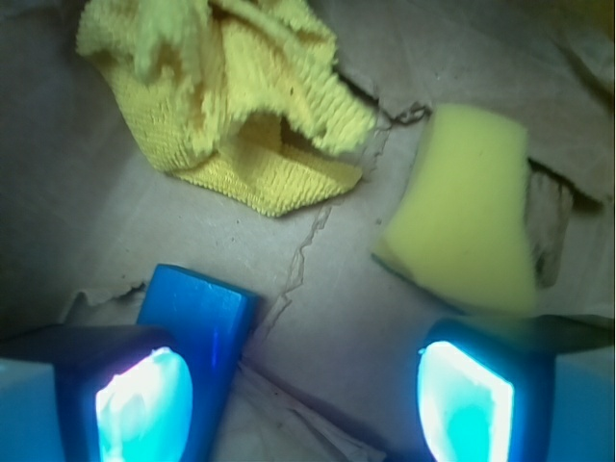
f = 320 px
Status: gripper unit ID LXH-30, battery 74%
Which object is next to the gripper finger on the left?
A blue block is next to the left gripper finger.
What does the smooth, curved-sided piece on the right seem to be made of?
Soft foam
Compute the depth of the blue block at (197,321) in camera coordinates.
8.4 centimetres.
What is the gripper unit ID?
LXH-30
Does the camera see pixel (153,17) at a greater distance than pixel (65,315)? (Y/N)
N.
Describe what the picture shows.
A crumpled yellow cloth, a yellow sponge and a blue block lie on a worn, torn greyish surface, with two brightly lit gripper fingers at the bottom.
